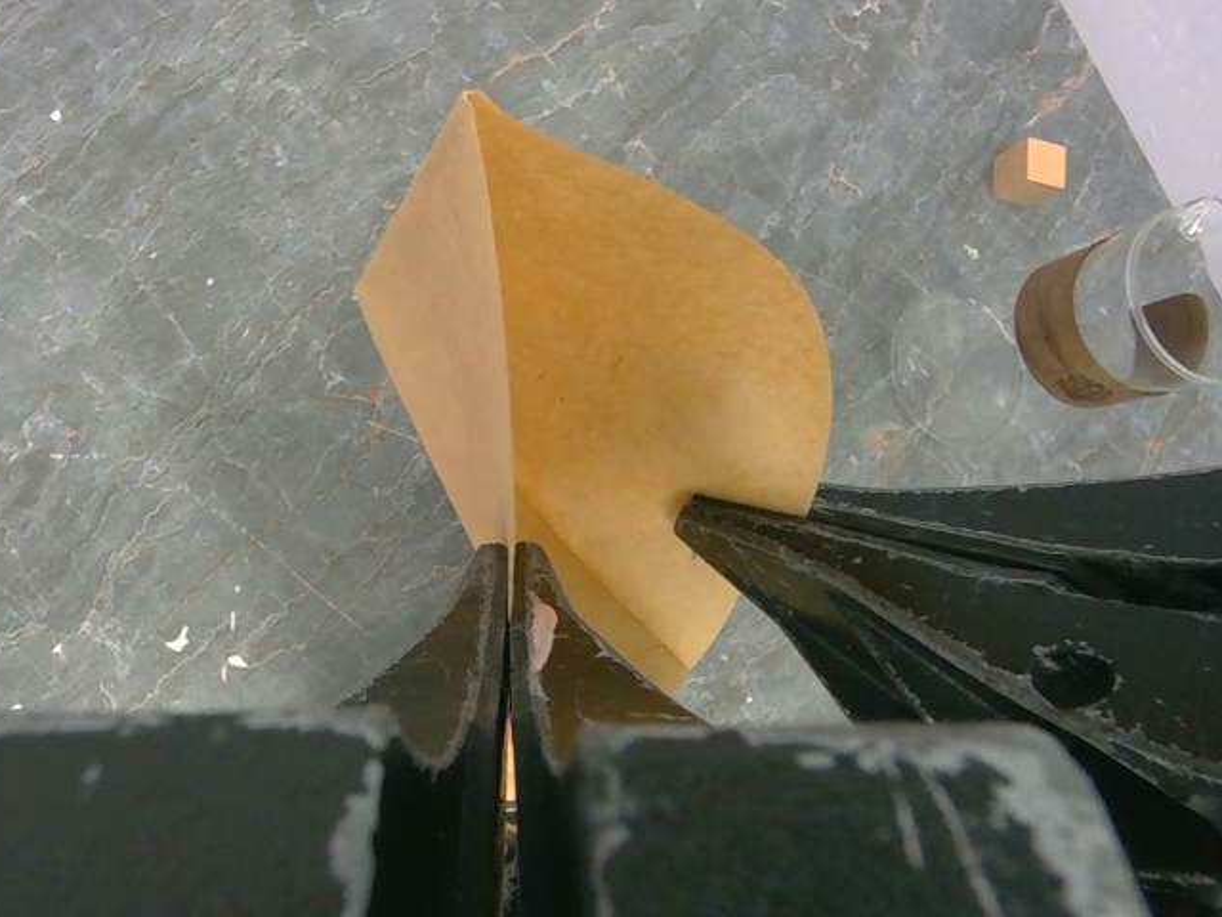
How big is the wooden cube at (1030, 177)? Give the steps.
Physical span ≈ 3.5 cm
Endpoints: (1030, 138), (1030, 205)
Span in the image = 205 - 138 = 67 px
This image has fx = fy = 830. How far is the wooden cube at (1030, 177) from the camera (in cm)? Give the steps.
Distance from the camera = focal length * physical span / span in the image = 830 * 3.5 / 67 = 43.4 cm
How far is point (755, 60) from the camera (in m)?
0.438
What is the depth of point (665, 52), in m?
0.426
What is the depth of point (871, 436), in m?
0.427
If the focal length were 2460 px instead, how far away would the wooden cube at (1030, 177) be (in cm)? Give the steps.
Distance from the camera = focal length * physical span / span in the image = 2460 * 3.5 / 67 = 128.5 cm
